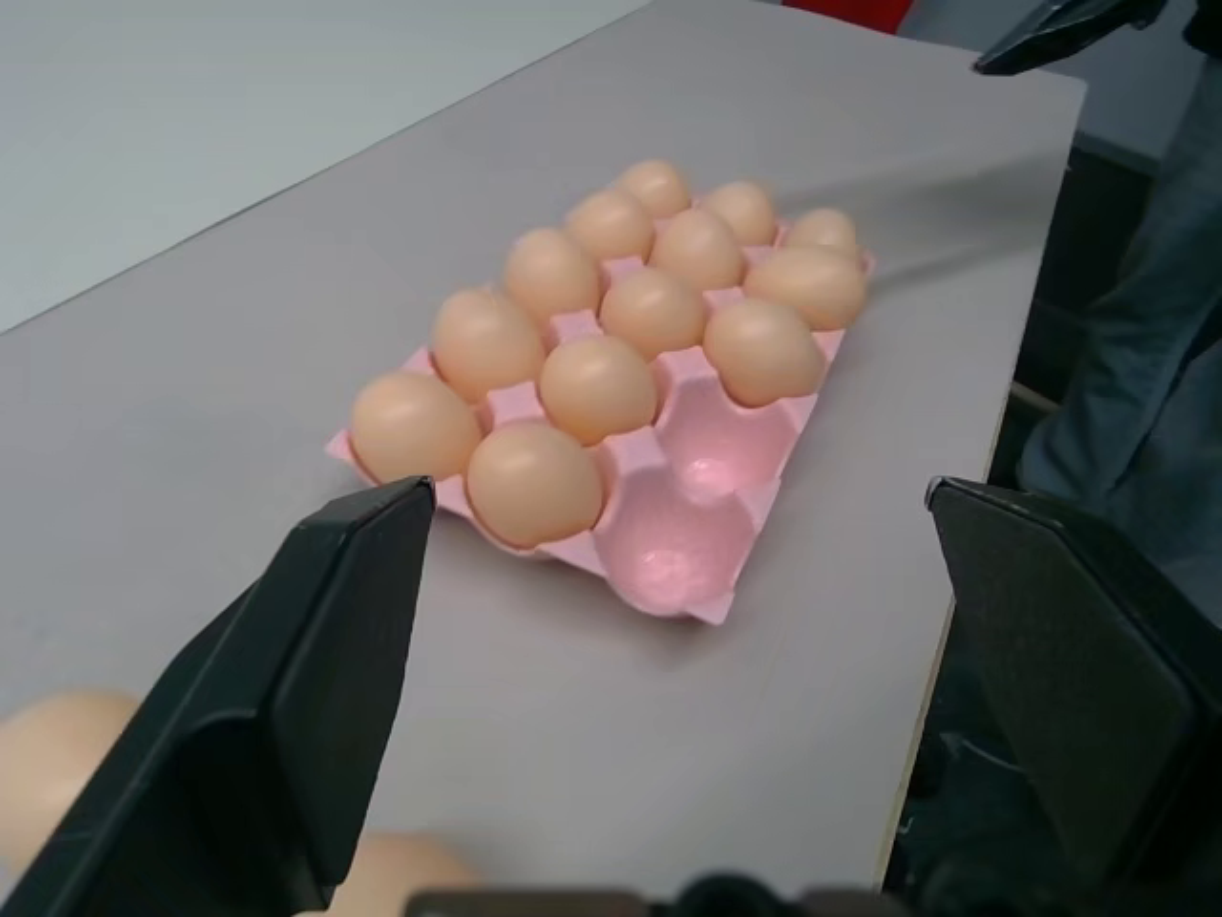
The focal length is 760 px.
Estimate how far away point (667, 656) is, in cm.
22.5
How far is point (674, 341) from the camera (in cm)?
27.1
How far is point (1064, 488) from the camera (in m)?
0.942
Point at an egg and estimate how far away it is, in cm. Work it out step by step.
Location: (531, 478)
Endpoints: (470, 500), (593, 465)
Apparent span = sqrt((593 - 470)**2 + (500 - 465)**2) = 128 px
True span ~ 3.8 cm
Depth = focal length * true span / apparent span = 760 * 3.8 / 128 = 22.6 cm
